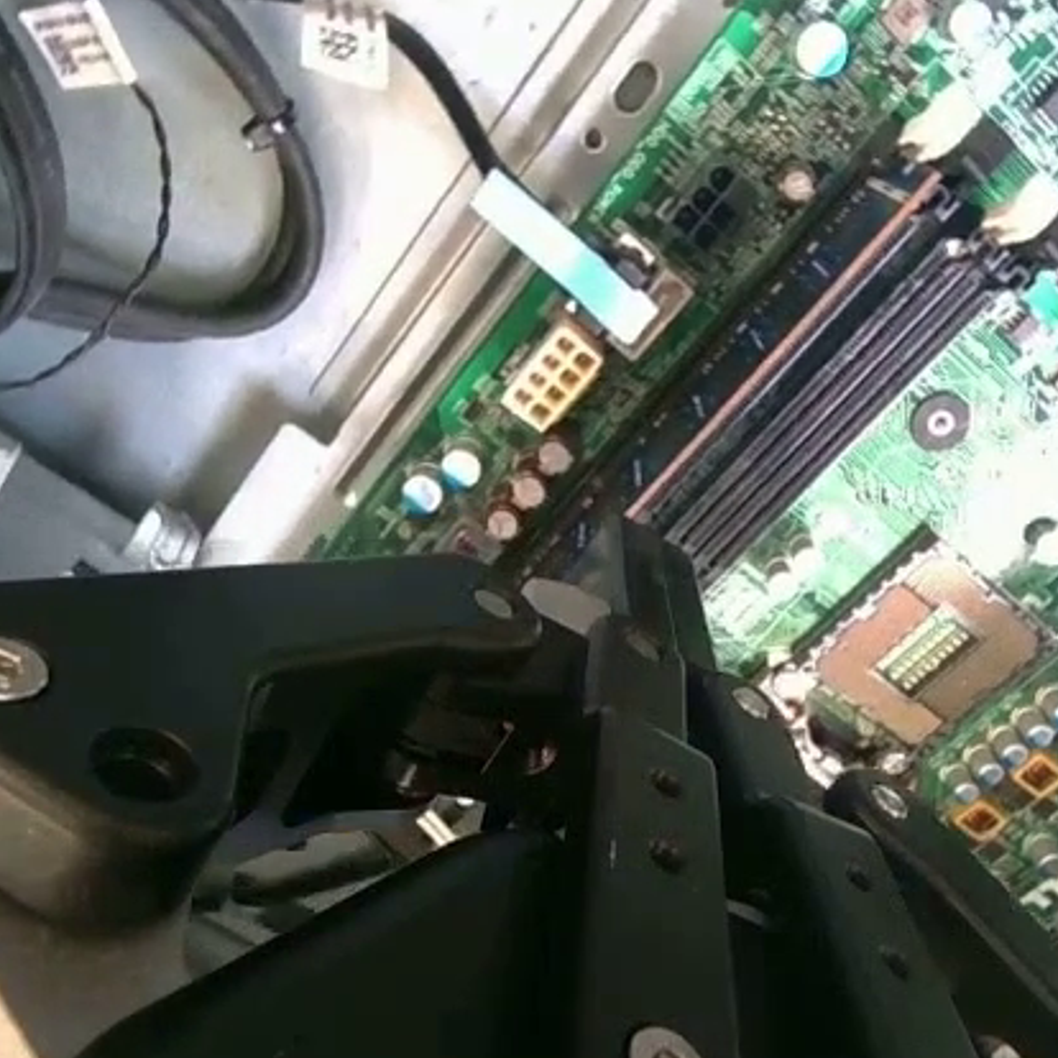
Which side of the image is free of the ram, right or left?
Left

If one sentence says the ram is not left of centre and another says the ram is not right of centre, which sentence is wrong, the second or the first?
The second

